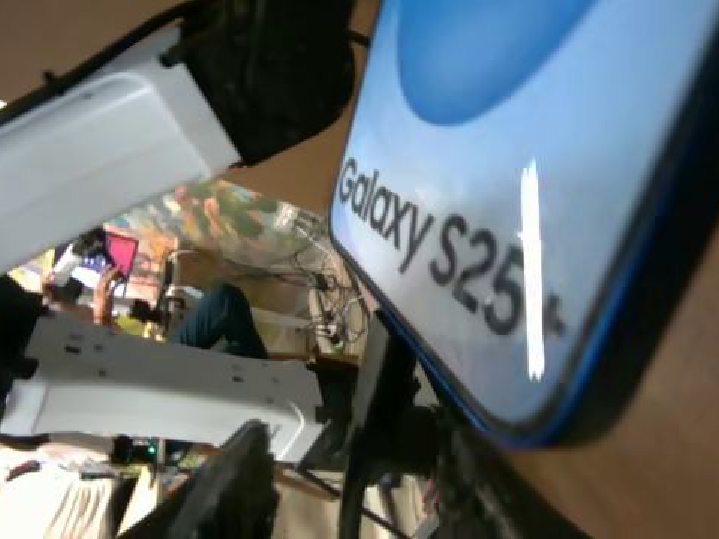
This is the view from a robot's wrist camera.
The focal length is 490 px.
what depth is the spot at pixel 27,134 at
20.1 centimetres

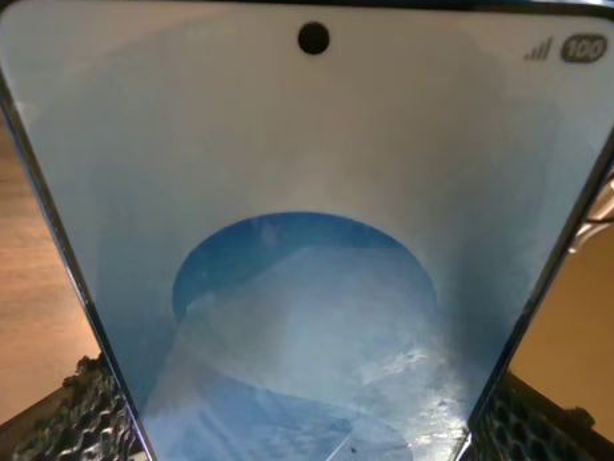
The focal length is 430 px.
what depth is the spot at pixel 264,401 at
9.0 centimetres

